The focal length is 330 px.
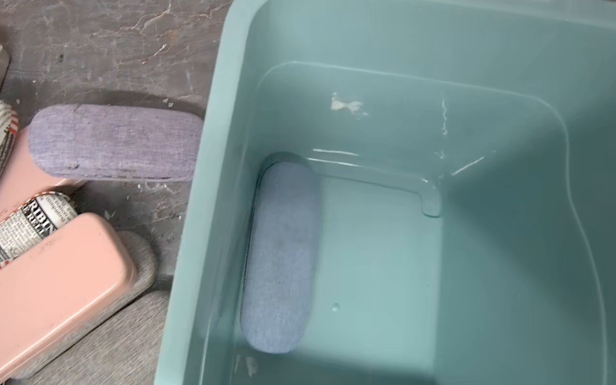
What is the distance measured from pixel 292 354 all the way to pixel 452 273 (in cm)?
15.8

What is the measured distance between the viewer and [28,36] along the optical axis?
330mm

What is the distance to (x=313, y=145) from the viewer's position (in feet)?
1.04

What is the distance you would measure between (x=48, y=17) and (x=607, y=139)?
1.619 ft

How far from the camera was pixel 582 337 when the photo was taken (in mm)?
192

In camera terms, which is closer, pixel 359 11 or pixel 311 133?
pixel 359 11

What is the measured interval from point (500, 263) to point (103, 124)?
0.33 metres

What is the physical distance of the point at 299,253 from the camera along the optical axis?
281mm

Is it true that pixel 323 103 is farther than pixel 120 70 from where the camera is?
No

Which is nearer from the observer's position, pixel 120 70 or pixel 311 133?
pixel 311 133

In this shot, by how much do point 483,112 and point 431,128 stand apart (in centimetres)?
3.5

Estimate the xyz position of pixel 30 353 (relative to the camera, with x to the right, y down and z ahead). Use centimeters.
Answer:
(-21.2, 11.4, 20.3)

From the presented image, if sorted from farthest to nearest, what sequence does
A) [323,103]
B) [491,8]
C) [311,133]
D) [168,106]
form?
[168,106], [311,133], [323,103], [491,8]

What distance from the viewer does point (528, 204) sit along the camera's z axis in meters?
0.25

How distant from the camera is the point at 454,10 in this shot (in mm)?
192

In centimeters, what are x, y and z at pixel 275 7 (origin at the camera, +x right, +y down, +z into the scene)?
(-2.0, -9.2, 18.7)

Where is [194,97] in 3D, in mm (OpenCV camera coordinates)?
(-123, -93, 340)

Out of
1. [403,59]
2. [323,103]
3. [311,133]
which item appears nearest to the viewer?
[403,59]

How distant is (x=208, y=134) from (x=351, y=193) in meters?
0.20

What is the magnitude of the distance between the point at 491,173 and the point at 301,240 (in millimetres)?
153

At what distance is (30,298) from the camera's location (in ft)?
0.69

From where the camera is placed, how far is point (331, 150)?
0.33 m

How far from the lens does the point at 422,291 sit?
1.059 feet
